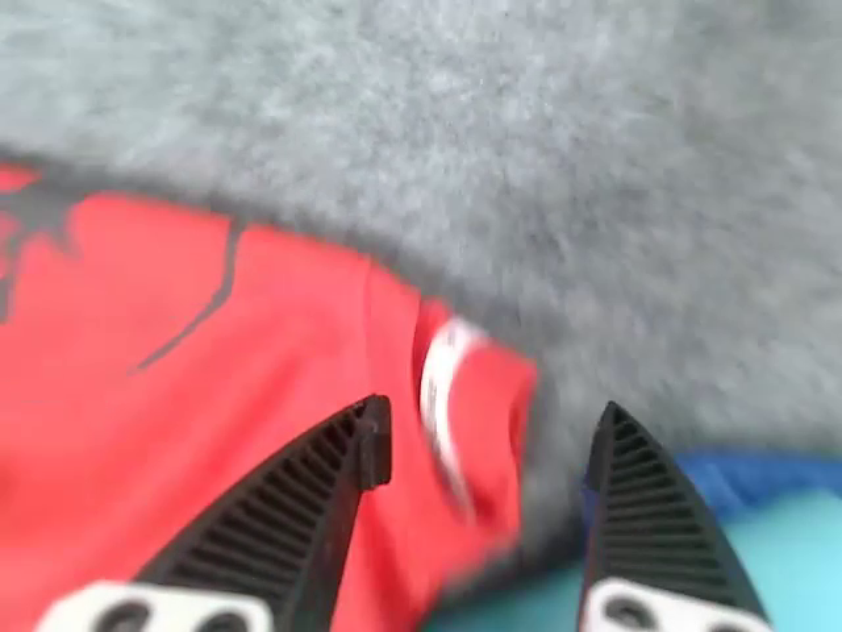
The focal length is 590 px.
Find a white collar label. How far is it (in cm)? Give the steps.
Pixel: (444, 408)
Edges: (443, 468), (457, 317)
Apparent span = sqrt((457 - 443)**2 + (468 - 317)**2) = 152 px
Physical span ~ 4.7 cm
Distance = focal length * physical span / apparent span = 590 * 4.7 / 152 = 18.2 cm
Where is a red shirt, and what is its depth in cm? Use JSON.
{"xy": [158, 342], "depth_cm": 16.9}
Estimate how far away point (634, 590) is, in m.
0.075
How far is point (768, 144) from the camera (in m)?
0.175
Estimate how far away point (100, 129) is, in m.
0.160
